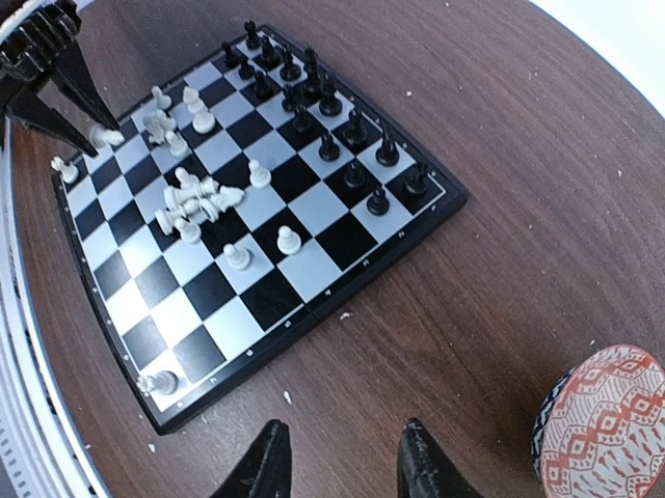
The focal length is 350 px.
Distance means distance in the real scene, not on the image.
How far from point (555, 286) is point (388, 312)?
13.4 cm

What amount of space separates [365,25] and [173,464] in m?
0.451

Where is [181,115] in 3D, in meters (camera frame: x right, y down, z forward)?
(-0.142, -0.119, 0.285)

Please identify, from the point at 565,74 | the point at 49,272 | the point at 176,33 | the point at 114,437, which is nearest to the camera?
the point at 114,437

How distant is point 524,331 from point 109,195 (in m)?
0.352

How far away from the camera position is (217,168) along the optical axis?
26.2cm

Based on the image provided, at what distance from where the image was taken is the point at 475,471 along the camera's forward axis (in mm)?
197

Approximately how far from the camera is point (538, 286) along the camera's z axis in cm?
23.7

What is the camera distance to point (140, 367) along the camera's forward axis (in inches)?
8.45

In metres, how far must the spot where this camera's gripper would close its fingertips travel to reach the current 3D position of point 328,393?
0.137

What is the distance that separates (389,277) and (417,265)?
2.2cm

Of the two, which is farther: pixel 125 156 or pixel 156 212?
pixel 125 156

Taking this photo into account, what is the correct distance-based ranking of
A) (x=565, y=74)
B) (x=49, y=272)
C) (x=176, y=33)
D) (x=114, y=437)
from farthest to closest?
(x=176, y=33) > (x=565, y=74) > (x=49, y=272) > (x=114, y=437)

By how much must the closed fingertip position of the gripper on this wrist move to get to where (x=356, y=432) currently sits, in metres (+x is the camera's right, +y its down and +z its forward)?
(0.011, 0.069, 0.120)

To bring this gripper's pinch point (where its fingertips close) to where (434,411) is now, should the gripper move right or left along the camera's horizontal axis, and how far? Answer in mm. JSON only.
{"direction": "right", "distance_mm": 64}

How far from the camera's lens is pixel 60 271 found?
25.9 centimetres

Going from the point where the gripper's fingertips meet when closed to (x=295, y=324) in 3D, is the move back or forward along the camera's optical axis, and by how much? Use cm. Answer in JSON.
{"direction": "forward", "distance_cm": 13.0}

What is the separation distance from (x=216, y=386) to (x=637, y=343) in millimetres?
332

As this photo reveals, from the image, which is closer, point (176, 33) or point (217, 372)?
point (217, 372)

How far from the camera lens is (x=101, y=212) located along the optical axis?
25.7cm

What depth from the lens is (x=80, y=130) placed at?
1.032 ft

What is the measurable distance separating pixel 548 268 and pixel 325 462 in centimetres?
21.7

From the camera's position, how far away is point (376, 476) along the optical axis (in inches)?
7.91

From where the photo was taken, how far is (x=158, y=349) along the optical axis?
0.718 ft

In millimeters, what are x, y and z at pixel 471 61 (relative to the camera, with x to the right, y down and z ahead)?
(138, -191, 314)

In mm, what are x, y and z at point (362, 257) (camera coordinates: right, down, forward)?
(16, 8, 234)

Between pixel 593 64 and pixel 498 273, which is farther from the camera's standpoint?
pixel 593 64
